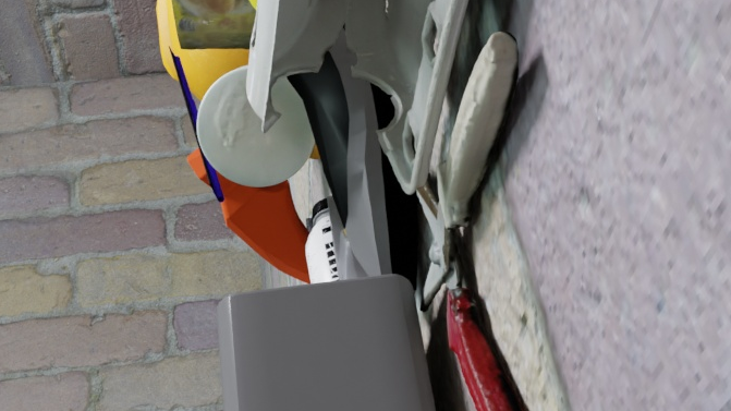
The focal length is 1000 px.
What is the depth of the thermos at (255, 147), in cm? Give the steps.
Edges: (247, 66), (247, 187)
Physical size across the view ≈ 7.7 cm
Size in pixels = 187 - 66 = 121 px
Depth = focal length * physical size / size in pixels = 1000 * 7.7 / 121 = 63.6 cm
